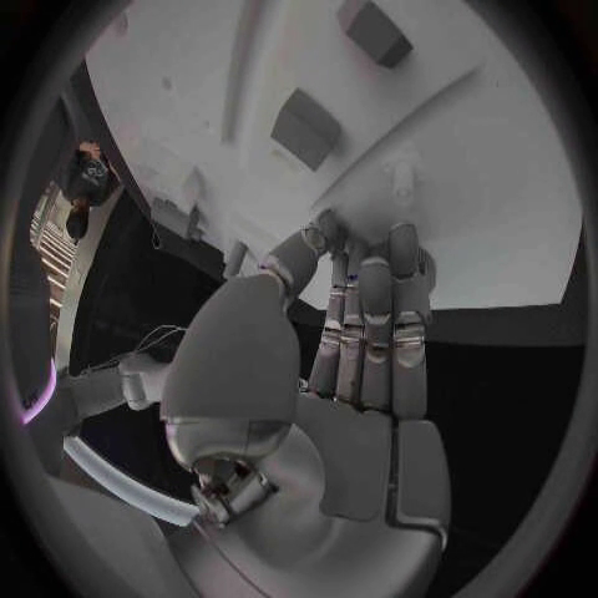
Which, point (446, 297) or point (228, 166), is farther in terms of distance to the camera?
point (446, 297)

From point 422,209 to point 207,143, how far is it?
0.473 feet

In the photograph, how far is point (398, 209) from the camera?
0.086 meters

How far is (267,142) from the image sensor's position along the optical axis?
72mm

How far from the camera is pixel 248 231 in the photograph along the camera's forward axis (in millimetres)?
158

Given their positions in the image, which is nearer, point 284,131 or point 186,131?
point 284,131

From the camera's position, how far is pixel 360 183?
83mm

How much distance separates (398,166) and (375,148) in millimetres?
13

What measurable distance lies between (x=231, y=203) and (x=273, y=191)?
2.34 inches

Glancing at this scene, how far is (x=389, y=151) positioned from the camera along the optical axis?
6.0 cm

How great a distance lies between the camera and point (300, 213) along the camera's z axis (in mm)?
122

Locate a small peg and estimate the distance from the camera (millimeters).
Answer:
(401,181), 61 millimeters

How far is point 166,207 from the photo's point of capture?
15.8 cm

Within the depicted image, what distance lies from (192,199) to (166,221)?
0.201 ft

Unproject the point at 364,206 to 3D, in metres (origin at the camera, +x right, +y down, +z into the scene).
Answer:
(0.039, -0.046, 0.095)

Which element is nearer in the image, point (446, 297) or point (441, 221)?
point (441, 221)

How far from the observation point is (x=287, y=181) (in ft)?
0.314

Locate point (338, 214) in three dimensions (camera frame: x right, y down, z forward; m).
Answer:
(0.026, -0.047, 0.111)
